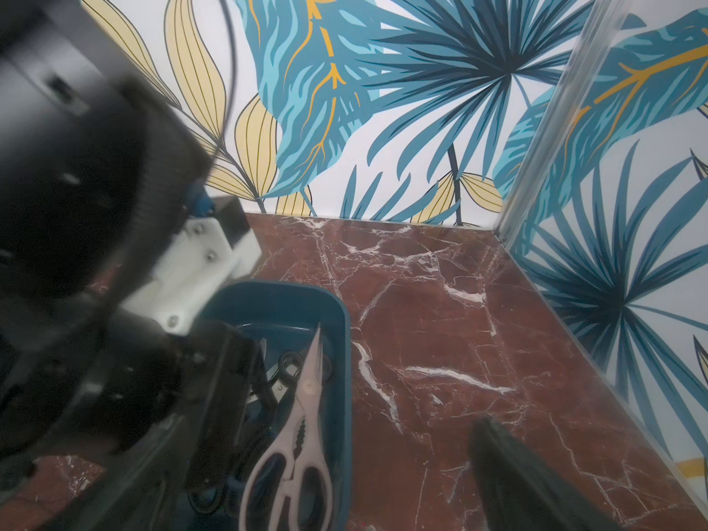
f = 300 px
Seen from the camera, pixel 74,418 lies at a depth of 96 mm.
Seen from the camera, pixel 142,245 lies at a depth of 80 mm.
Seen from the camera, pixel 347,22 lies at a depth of 467 mm.
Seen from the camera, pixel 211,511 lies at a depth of 236 mm.
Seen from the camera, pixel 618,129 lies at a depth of 476 mm.
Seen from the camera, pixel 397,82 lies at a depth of 524 mm.
